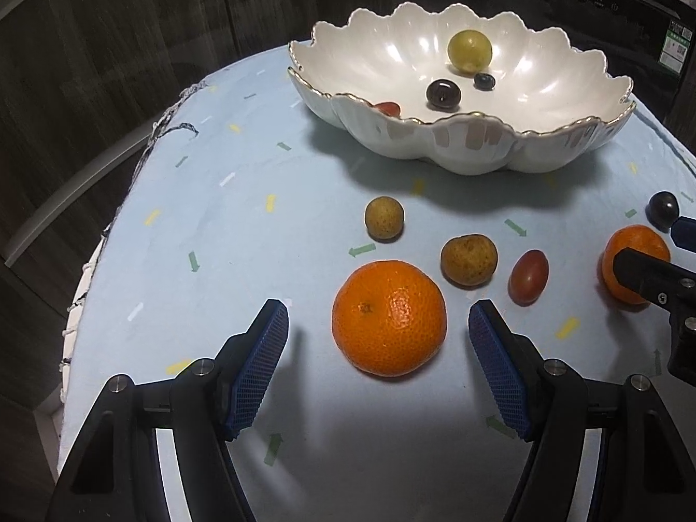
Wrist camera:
Is the mandarin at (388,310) too wide for fingers limited to a 0.02 meters opening?
(A) Yes
(B) No
A
Horizontal position check: is the small wrinkled dark fruit at (443,95) right or left of the white scalloped bowl at (556,104) in the image?
(A) right
(B) left
B
To get to the light blue cloth at (374,460), what vertical direction in the photo does the mandarin need to move in?
(A) up
(B) down
B
Suppose the light blue cloth at (374,460) doesn't move. Would the white scalloped bowl at (556,104) have to travel farther from the camera or closer to the camera to reach it?
(A) farther
(B) closer
B
For moving the light blue cloth at (374,460) to the yellow-green grape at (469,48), state the direction in the image: up or down.
(A) down
(B) up
B
